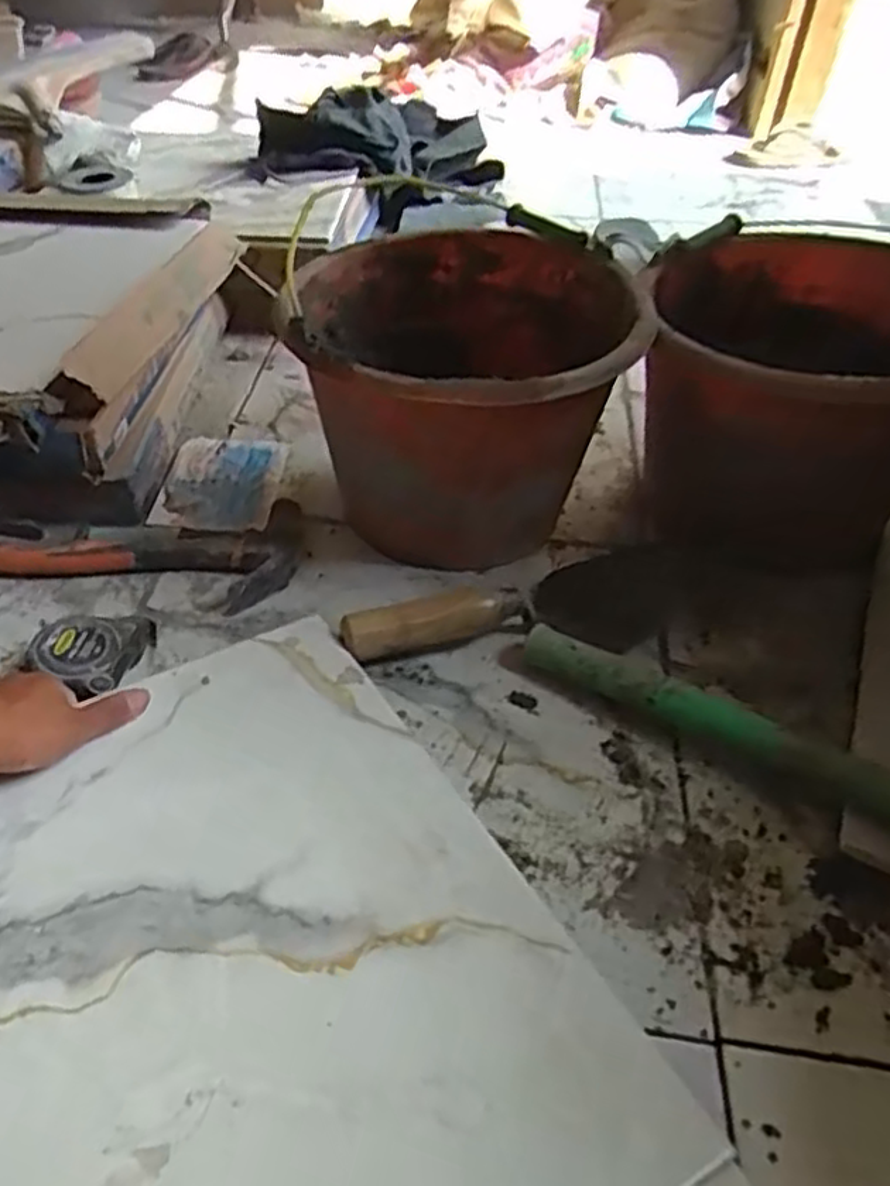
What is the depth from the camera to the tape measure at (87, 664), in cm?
63.7
